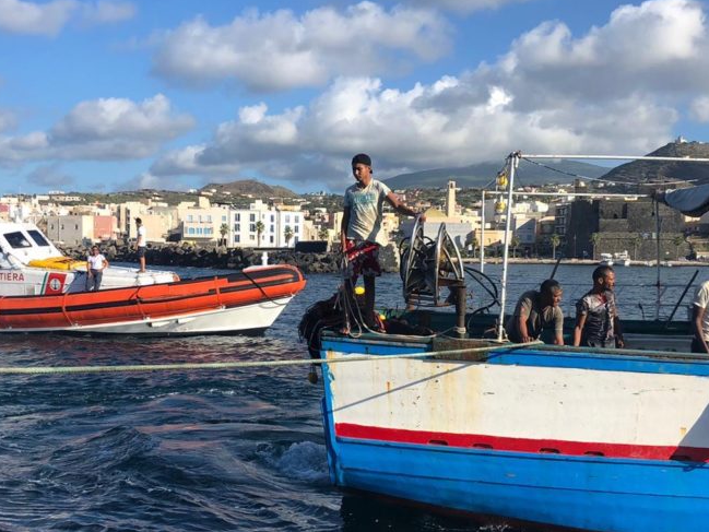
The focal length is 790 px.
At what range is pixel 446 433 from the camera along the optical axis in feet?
23.1

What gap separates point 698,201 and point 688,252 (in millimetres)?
72307

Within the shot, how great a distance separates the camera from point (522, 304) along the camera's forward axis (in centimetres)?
754

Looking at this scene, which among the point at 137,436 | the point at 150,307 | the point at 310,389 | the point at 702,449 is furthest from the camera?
the point at 150,307

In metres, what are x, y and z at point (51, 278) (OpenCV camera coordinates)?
(-8.12, 0.32, 20.73)

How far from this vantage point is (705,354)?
6.66 meters

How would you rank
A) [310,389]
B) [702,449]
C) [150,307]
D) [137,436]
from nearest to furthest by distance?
[702,449], [137,436], [310,389], [150,307]

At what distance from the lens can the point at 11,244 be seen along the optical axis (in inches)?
839

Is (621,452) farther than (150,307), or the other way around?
(150,307)

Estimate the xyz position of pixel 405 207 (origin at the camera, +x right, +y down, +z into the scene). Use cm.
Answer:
(49, -56, 778)

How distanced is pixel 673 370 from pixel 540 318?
4.70ft

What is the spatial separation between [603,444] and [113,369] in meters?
4.05

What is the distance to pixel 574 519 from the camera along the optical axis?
6994 millimetres

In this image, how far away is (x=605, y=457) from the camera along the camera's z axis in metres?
6.73

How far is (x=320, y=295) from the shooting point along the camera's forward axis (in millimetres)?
49359

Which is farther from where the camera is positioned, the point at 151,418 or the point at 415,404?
the point at 151,418

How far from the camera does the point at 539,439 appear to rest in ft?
22.3

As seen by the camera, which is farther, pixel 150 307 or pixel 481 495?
pixel 150 307

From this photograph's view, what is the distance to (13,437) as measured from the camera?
10.8 m

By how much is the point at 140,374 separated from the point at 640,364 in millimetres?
12161

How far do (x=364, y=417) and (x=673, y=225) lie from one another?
5076 cm

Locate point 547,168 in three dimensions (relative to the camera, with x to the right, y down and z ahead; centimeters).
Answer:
(173, -87, 741)

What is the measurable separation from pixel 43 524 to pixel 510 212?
202 inches
